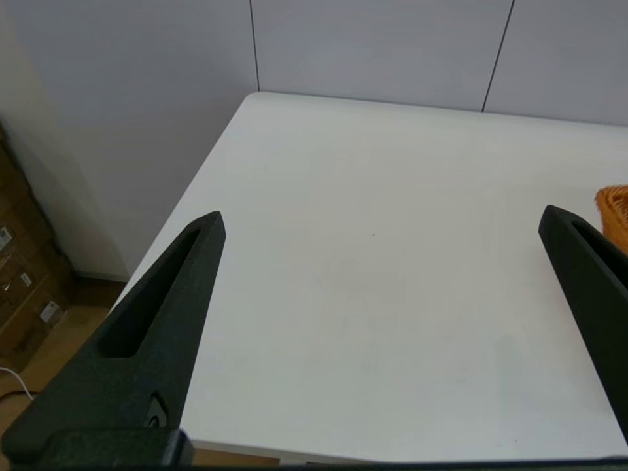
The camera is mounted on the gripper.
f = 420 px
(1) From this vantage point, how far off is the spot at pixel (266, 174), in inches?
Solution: 22.5 inches
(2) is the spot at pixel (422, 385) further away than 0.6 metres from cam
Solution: nope
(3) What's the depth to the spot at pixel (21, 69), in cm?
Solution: 76.8 centimetres
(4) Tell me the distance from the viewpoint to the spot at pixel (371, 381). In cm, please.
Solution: 36.2 centimetres
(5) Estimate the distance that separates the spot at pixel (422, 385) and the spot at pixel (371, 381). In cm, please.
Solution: 4.4 centimetres
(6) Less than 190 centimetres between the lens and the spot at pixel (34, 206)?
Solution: yep
